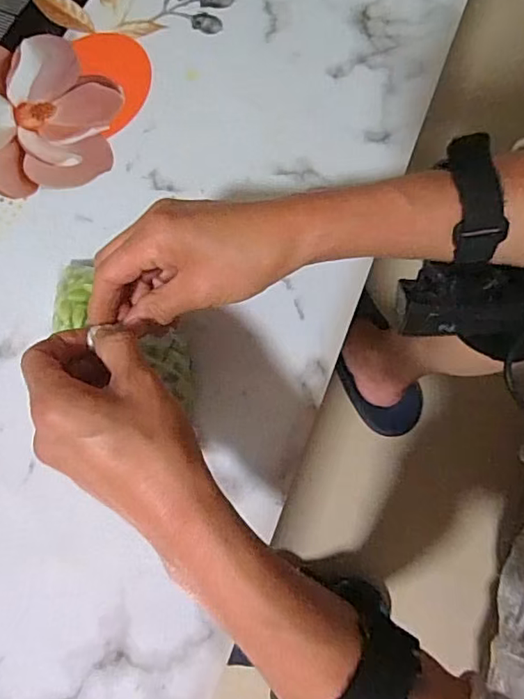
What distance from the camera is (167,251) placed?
28.0cm

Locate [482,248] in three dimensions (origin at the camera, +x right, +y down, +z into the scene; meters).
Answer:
(0.116, -0.058, 0.318)

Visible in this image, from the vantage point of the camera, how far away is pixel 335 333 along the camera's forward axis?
15.89 inches

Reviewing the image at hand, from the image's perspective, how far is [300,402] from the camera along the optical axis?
0.386 metres

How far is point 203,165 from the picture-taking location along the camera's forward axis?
1.424 feet

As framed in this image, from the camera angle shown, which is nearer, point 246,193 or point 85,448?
point 85,448

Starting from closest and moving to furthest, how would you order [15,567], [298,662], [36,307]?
[298,662] → [15,567] → [36,307]

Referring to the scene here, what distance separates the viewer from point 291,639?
0.750ft

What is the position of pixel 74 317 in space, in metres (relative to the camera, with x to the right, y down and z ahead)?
(-0.125, -0.024, 0.340)

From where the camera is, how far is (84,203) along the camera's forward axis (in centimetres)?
41.3

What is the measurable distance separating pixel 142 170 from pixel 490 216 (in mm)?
260

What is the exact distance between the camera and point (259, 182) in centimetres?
43.7

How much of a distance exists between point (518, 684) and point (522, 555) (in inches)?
6.04

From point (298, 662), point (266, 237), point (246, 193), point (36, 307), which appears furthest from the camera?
point (246, 193)

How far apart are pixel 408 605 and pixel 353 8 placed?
73.0 cm

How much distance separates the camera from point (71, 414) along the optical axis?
0.241m

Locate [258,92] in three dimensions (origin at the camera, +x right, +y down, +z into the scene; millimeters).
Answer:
(-8, -226, 464)

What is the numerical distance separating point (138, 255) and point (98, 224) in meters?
0.150

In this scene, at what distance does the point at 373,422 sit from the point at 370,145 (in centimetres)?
48.4

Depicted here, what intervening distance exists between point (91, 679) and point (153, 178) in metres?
0.348

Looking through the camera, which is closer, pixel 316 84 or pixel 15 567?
pixel 15 567

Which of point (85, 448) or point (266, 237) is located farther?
point (266, 237)

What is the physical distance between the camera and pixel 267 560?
240 mm
